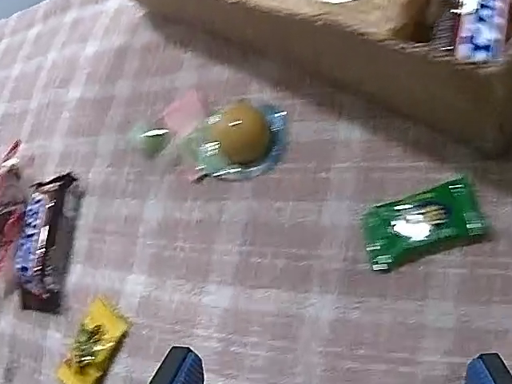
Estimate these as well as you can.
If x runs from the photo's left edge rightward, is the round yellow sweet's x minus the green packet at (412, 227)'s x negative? Yes.
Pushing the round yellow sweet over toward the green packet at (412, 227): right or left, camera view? Right.
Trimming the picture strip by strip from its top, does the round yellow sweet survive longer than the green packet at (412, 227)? No.
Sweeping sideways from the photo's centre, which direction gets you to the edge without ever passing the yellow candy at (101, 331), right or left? Right.
